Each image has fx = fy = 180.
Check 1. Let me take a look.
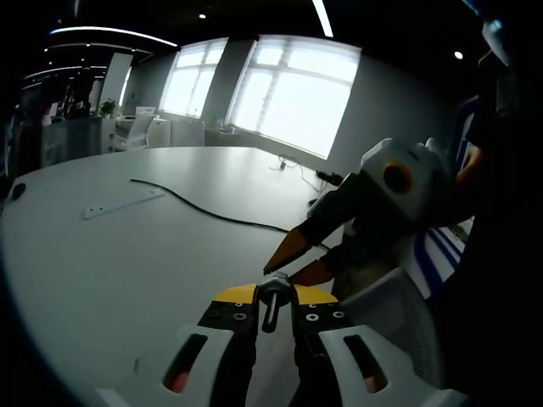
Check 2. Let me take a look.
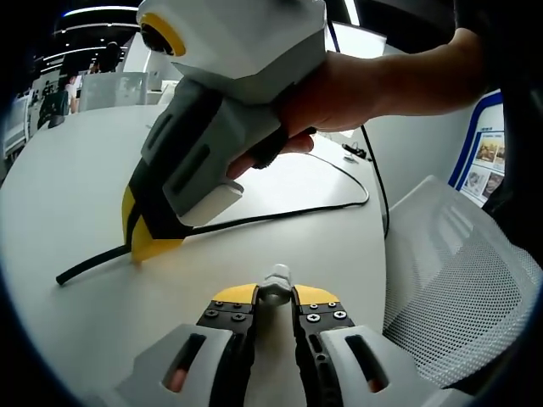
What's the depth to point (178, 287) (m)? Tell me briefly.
Along the camera's viewing axis, point (178, 287) is 0.10 meters out.
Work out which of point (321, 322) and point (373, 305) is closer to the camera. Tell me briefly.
Depth-wise, of point (321, 322) and point (373, 305), the nearer is point (321, 322).
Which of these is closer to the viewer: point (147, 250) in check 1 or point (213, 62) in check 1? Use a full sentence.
Point (147, 250) in check 1 and point (213, 62) in check 1 differ in depth, and the closer of them is point (147, 250) in check 1.
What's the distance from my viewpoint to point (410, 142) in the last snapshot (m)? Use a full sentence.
The distance from the camera to point (410, 142) in the last snapshot is 1.69 meters.
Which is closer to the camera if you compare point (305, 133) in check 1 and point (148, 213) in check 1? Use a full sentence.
Of point (305, 133) in check 1 and point (148, 213) in check 1, the camera is closer to point (148, 213) in check 1.
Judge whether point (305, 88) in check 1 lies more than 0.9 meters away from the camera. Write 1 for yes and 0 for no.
1
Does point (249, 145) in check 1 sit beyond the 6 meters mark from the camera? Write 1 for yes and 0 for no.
0
